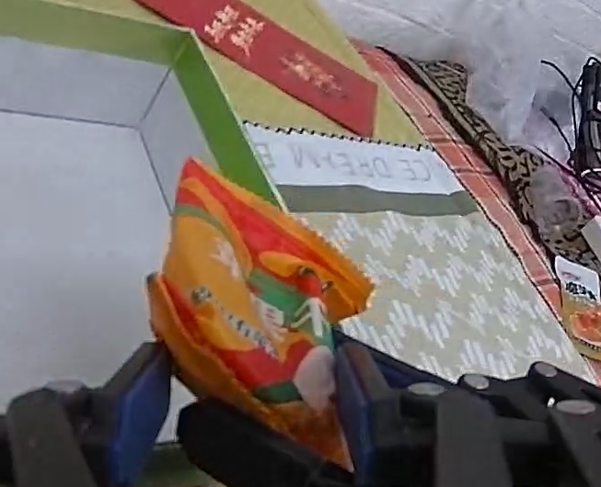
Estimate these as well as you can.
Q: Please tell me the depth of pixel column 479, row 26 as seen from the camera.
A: Along the camera's viewing axis, pixel column 479, row 26 is 0.982 m out.
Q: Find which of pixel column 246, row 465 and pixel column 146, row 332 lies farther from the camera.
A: For pixel column 246, row 465 versus pixel column 146, row 332, the deeper object is pixel column 146, row 332.
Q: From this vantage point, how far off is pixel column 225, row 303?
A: The scene depth at pixel column 225, row 303 is 0.151 m.
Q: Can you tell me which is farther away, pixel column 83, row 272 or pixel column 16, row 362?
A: Between pixel column 16, row 362 and pixel column 83, row 272, the one that lies farther from the camera is pixel column 83, row 272.
